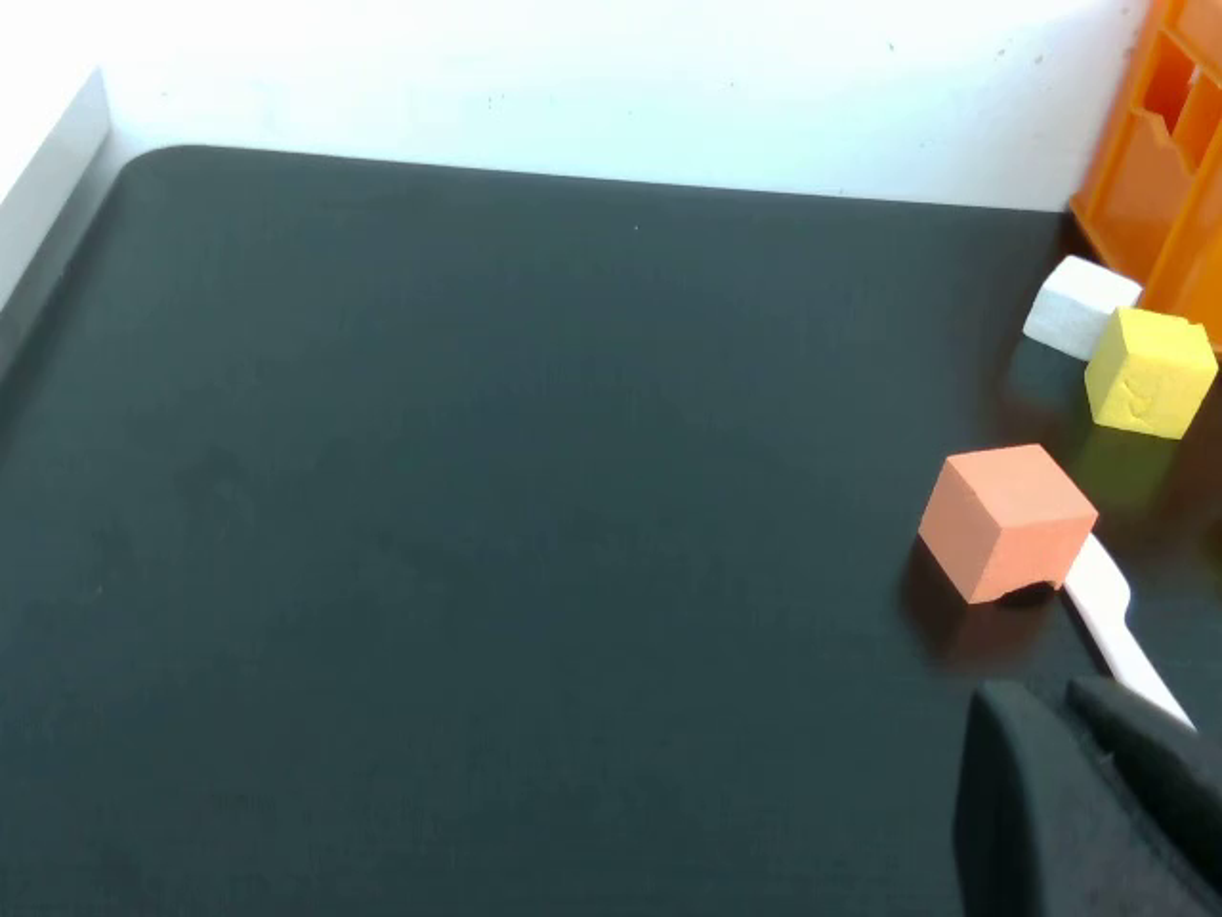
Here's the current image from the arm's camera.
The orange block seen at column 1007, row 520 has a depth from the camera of 15.2 inches.
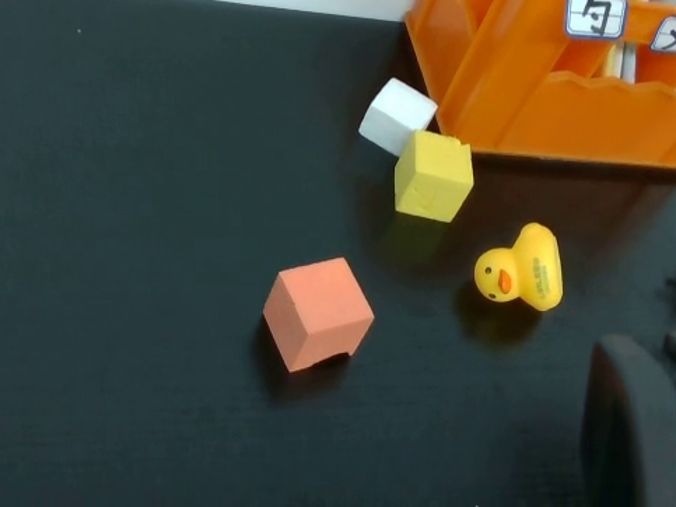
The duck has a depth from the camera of 19.0 inches.
